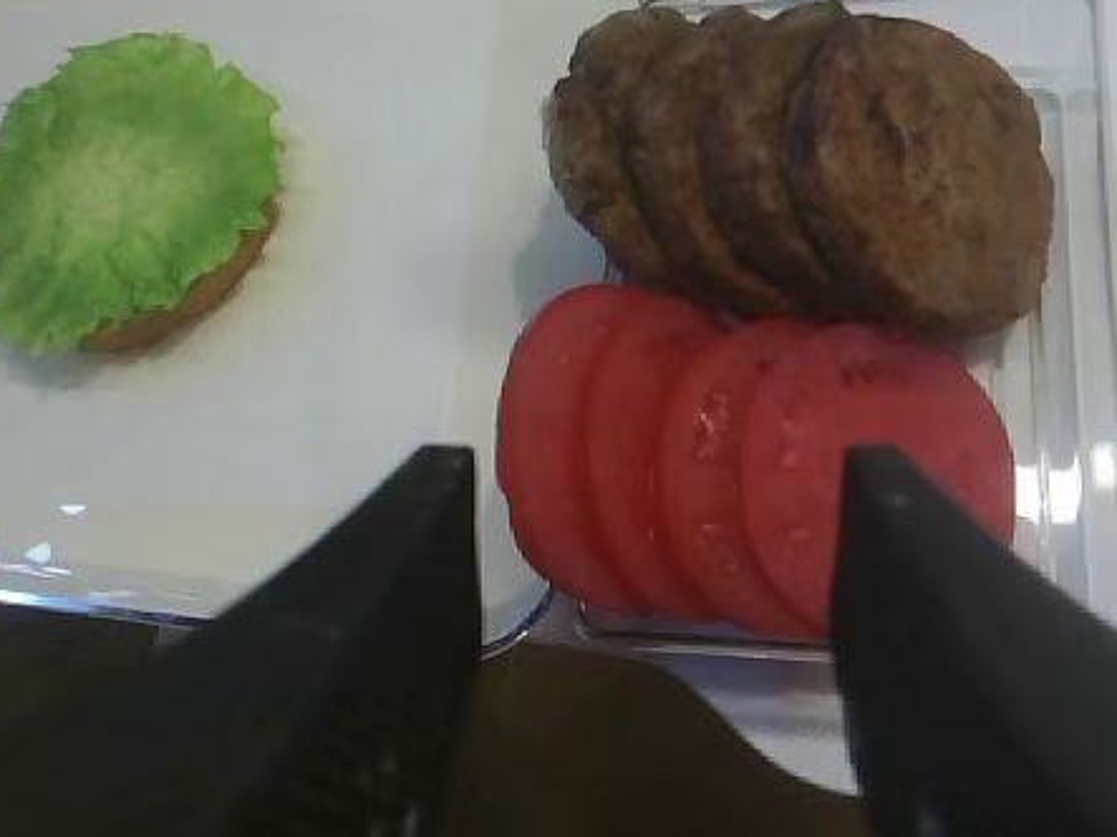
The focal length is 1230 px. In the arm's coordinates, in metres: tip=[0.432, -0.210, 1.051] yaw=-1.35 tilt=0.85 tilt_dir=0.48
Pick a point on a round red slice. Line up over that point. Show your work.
Round red slice: at (699, 434)
Spot straight below the gripper: (893, 735)
Error right in the image ≈ -0.037 m
Error up in the image ≈ 0.067 m
Image right, in the arm's axes = (cos(yaw), sin(yaw)) = (cos(-1.35), sin(-1.35)) = (0.219, -0.976)
Image up, in the arm's axes = (-sin(yaw), cos(yaw)) = (0.976, 0.219)
Move = error right × image right + error up × image up = -0.037 × (0.219, -0.976) + 0.067 × (0.976, 0.219) = (0.057, 0.051) m
Goal = tip + move = (0.432, -0.210) + (0.057, 0.051) = (0.489, -0.159) m
Length of the move = √(0.057² + 0.051²) = 0.076 m
Lined up to begin with (within 0.02 m)? 0.076 ≥ 0.02, so no
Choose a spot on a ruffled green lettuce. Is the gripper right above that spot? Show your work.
Ruffled green lettuce: at (129, 172)
Spot straight below the gripper: (893, 735)
Error right in the image ≈ -0.237 m
Error up in the image ≈ 0.180 m
Image right, in the arm's axes = (cos(yaw), sin(yaw)) = (cos(-1.35), sin(-1.35)) = (0.219, -0.976)
Image up, in the arm's axes = (-sin(yaw), cos(yaw)) = (0.976, 0.219)
Move = error right × image right + error up × image up = -0.237 × (0.219, -0.976) + 0.180 × (0.976, 0.219) = (0.124, 0.271) m
Goal = tip + move = (0.432, -0.210) + (0.124, 0.271) = (0.556, 0.061) m
Length of the move = √(0.124² + 0.271²) = 0.298 m
Lined up (within 0.02 m)? 0.298 ≥ 0.02, so no
